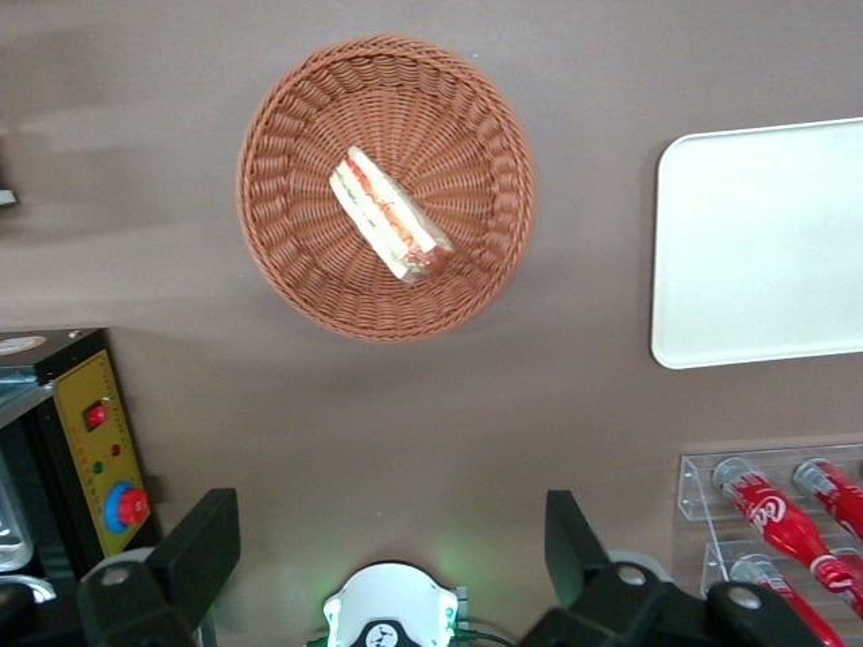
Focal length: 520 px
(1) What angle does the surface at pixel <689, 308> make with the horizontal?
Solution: 0 degrees
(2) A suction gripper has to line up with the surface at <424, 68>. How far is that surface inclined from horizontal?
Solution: 66 degrees
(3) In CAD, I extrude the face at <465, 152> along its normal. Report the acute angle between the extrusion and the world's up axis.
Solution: 2 degrees
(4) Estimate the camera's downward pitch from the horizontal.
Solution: 72 degrees
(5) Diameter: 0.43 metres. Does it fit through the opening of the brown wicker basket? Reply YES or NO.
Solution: NO
